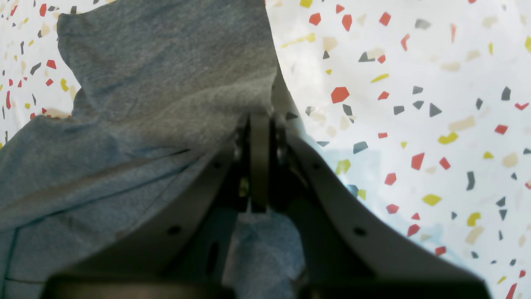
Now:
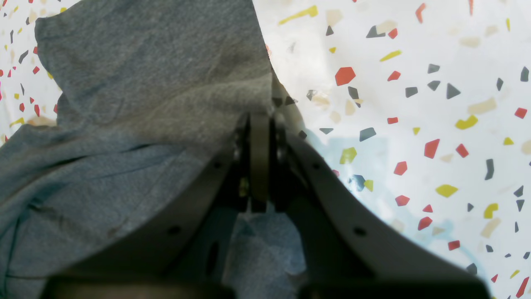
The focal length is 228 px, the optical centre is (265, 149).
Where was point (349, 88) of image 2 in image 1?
[343, 105]
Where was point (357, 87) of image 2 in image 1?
[351, 105]
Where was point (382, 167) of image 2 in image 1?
[373, 178]
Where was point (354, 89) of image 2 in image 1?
[347, 106]
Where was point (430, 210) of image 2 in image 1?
[418, 218]
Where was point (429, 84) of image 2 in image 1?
[414, 104]
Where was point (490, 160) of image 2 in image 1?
[471, 172]
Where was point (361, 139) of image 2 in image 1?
[354, 152]
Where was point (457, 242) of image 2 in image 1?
[443, 248]
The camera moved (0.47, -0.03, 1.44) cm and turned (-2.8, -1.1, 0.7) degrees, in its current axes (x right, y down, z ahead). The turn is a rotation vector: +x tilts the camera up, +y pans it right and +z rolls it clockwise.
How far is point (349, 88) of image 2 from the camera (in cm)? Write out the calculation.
In image 1: (343, 105)
Lens distortion: small
With the camera's turn undone = (343, 105) rotated by (2.8, 1.1, -0.7) degrees = (348, 92)
Parallax in y = 92 − 88 = 4 px, too small to triangulate
Depth by eye ≈ 16.6 cm
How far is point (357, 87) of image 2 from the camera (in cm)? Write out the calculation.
In image 1: (351, 105)
Lens distortion: small
With the camera's turn undone = (351, 105) rotated by (2.8, 1.1, -0.7) degrees = (356, 92)
Parallax in y = 92 − 87 = 5 px, too small to triangulate
Depth by eye ≈ 16.5 cm
